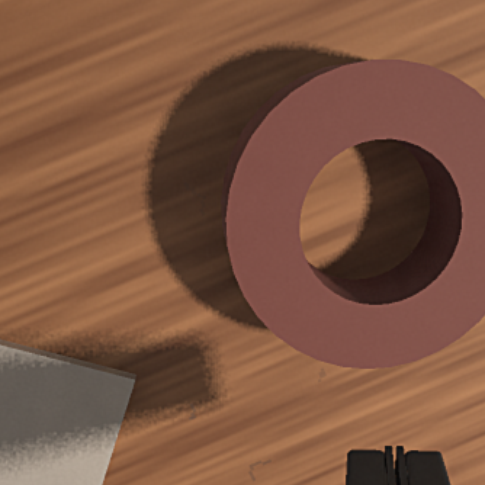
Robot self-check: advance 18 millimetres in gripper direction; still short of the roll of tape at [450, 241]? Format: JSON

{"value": true}

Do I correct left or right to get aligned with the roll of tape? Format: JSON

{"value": "right"}

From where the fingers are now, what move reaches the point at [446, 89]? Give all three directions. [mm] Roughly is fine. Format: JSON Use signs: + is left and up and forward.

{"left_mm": -9, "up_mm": 60, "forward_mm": 37}

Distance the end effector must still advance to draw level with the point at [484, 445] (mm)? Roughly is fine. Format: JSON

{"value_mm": 47}

